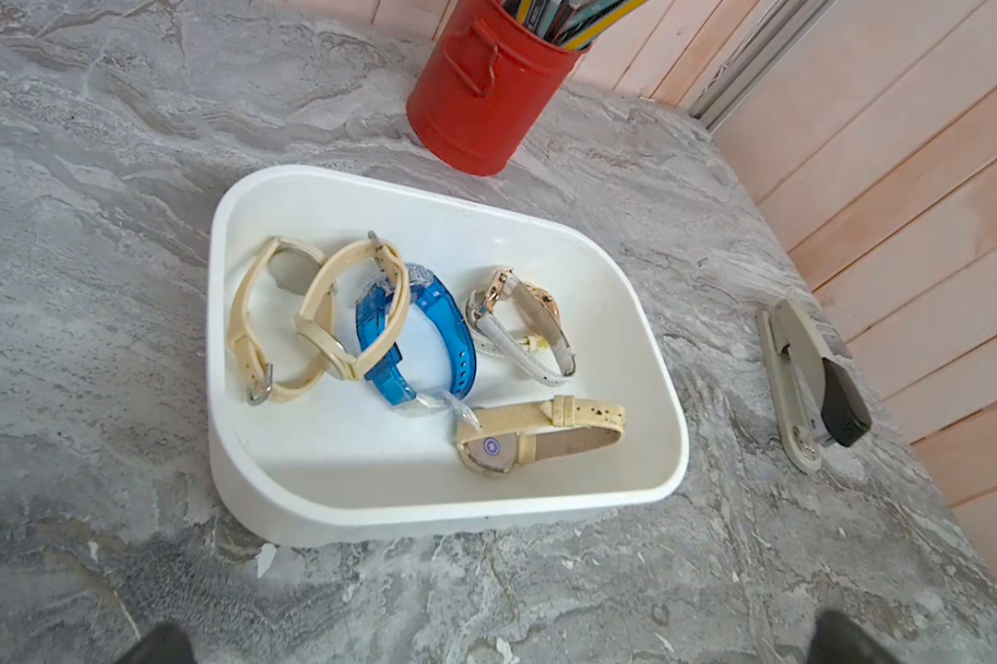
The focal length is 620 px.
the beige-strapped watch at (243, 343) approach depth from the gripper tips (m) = 0.176
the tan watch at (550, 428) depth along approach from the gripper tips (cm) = 18.6
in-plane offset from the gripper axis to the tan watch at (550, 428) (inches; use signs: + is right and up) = [1.0, -4.3]
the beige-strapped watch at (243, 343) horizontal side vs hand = left
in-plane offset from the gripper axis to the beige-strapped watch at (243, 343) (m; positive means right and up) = [-0.115, -0.056]
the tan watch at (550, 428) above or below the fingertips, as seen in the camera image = above
